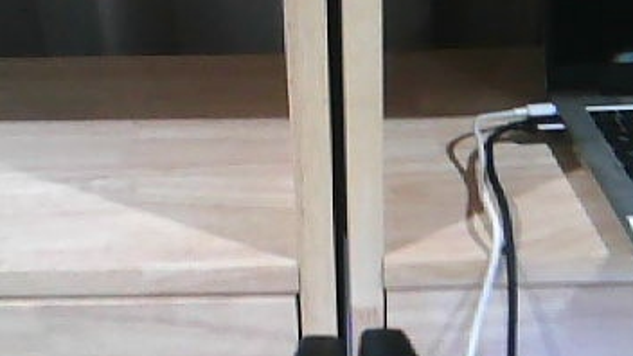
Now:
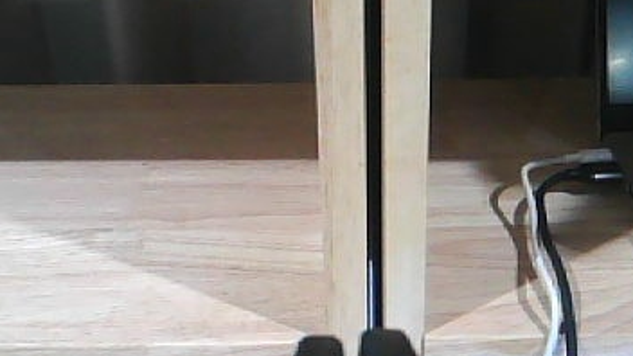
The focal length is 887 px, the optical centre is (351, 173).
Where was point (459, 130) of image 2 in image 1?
[421, 91]
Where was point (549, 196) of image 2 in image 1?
[498, 145]
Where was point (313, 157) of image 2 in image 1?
[286, 109]
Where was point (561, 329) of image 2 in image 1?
[503, 252]
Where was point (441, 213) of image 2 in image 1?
[402, 160]
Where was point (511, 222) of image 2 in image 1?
[464, 166]
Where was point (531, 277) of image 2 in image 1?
[478, 210]
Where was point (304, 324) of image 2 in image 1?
[279, 250]
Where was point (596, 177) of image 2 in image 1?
[540, 127]
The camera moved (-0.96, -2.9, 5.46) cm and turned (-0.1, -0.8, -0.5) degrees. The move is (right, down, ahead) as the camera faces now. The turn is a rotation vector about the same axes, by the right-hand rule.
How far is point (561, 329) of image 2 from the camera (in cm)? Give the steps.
Match in image 1: (503, 252)
Lens distortion: small
With the camera's turn undone = (503, 252) rotated by (0.1, 0.8, 0.5) degrees = (515, 252)
Disparity in y = 252 − 329 = -77 px
Pixels from centre = 252 − 173 = 79 px
Depth = (focal length × move down − pixels from centre × move ahead) ÷ disparity = (887 × (-2.9) − 79 × 5.46) ÷ (-77) = (-2572.3 − 431.34) ÷ (-77) = -3003.64 ÷ (-77) = 39.0 cm
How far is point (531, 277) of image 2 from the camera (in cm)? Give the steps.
Match in image 1: (478, 210)
Lens distortion: small
With the camera's turn undone = (478, 210) rotated by (0.1, 0.8, 0.5) degrees = (490, 210)
Disparity in y = 210 − 277 = -67 px
Pixels from centre = 210 − 173 = 37 px
Depth = (focal length × move down − pixels from centre × move ahead) ÷ disparity = (887 × (-2.9) − 37 × 5.46) ÷ (-67) = (-2572.3 − 202.02) ÷ (-67) = -2774.32 ÷ (-67) = 41.4 cm
